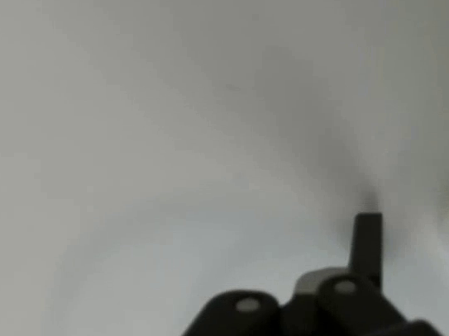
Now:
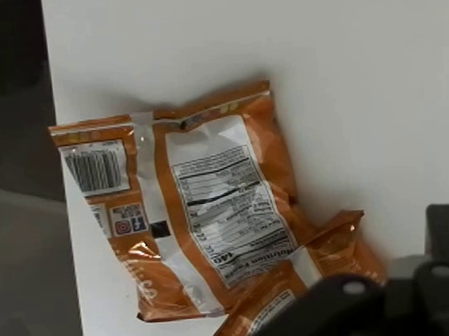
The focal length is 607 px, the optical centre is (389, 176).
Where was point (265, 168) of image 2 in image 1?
out of view
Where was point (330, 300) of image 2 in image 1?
on the gripper
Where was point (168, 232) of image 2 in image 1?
out of view
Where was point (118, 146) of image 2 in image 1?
out of view
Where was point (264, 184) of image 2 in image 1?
out of view
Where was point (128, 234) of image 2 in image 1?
out of view
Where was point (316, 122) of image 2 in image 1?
out of view
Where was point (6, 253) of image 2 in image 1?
out of view
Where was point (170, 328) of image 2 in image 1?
out of view
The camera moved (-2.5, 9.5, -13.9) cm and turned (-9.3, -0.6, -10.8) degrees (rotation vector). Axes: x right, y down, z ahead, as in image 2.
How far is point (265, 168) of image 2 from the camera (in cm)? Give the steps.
Match in image 1: out of view, so can't triangulate
Depth ≈ 35.0 cm
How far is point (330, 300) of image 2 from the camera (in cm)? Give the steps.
Match in image 1: it moves with the camera, so can't triangulate
Depth ≈ 11.5 cm
